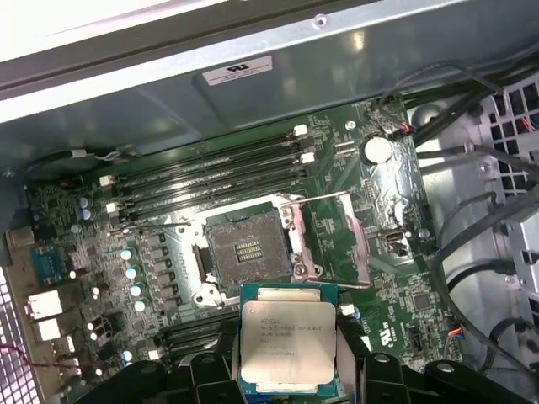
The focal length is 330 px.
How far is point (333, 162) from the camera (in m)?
0.26
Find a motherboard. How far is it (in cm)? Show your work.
Position in the image: (392, 290)
Endpoints: (29, 302), (432, 228)
Span in pixels = √((432 - 29)² + (302 - 228)²) = 410 px
Real span ≈ 30.4 cm
Distance from the camera = focal length · real span / span in pixels = 330 · 30.4 / 410 = 24.5 cm
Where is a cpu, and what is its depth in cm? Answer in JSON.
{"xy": [286, 348], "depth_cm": 14.6}
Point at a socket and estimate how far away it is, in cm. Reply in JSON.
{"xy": [248, 253], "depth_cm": 25.7}
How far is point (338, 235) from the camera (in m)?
0.26
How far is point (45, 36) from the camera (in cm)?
27.2
